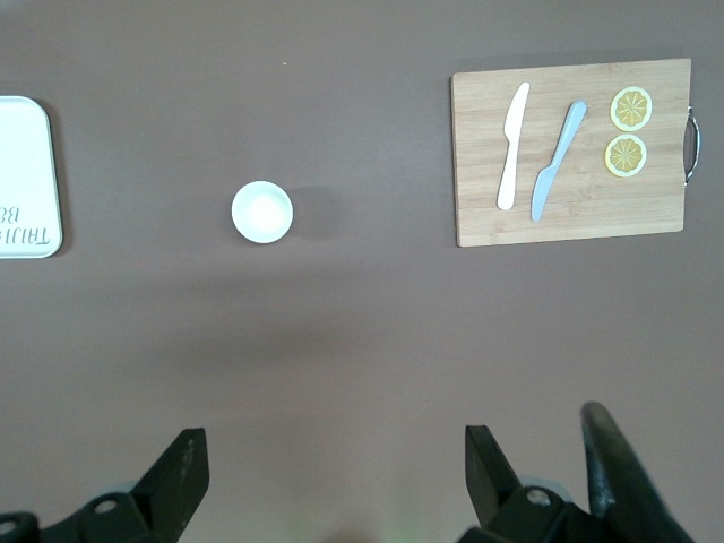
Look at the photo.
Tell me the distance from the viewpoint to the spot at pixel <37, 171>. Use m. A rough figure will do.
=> 0.61 metres.
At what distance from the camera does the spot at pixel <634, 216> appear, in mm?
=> 632 millimetres.
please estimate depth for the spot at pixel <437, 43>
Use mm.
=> 599 millimetres.
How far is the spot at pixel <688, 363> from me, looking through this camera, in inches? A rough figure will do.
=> 27 inches.
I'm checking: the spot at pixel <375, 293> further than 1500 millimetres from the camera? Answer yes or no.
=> No.
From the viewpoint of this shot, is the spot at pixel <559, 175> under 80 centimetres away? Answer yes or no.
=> Yes.
